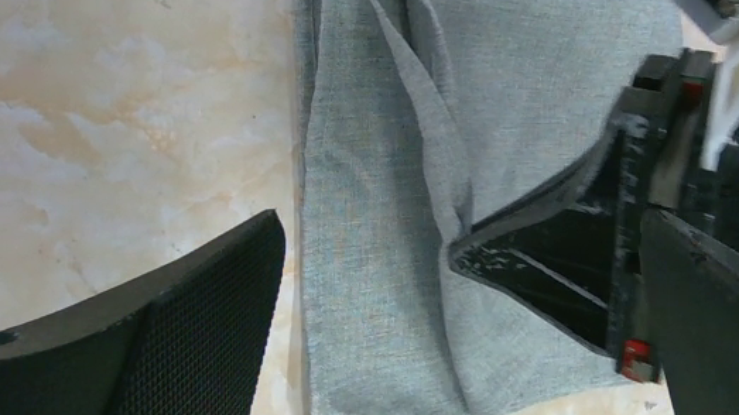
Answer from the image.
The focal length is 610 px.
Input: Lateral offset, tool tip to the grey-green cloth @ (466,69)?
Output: 0.2 cm to the right
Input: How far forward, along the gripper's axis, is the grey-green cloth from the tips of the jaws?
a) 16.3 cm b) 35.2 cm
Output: a) 16.3 cm
